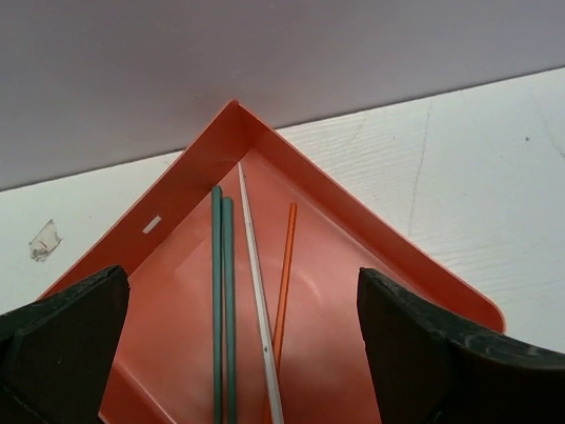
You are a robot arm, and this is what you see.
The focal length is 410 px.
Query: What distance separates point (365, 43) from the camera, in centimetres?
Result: 24.7 cm from the camera.
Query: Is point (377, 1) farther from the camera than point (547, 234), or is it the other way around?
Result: Point (547, 234) sits farther back.
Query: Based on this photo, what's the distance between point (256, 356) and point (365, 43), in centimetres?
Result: 20.4 cm or so.
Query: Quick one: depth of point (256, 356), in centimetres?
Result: It's 26.7 cm away.
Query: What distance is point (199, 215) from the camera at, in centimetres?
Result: I'd say 29.8 cm.
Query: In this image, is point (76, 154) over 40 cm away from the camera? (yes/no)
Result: No.
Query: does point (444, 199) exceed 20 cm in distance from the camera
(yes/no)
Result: Yes.
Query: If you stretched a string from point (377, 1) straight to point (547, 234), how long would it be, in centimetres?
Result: Somewhere around 18.4 cm.
